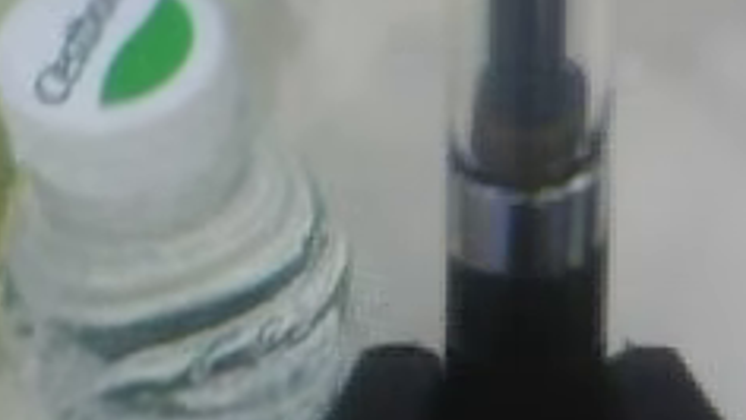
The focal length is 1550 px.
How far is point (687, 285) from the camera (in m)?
0.39
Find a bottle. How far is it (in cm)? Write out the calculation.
Pixel: (178, 263)
Edge pixels: (3, 340), (311, 186)
Apparent size = sqrt((311 - 3)**2 + (340 - 186)**2) = 344 px
Real size ~ 5.4 cm
Depth = focal length * real size / apparent size = 1550 * 5.4 / 344 = 24.3 cm
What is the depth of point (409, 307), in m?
0.39
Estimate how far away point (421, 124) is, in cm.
42.0
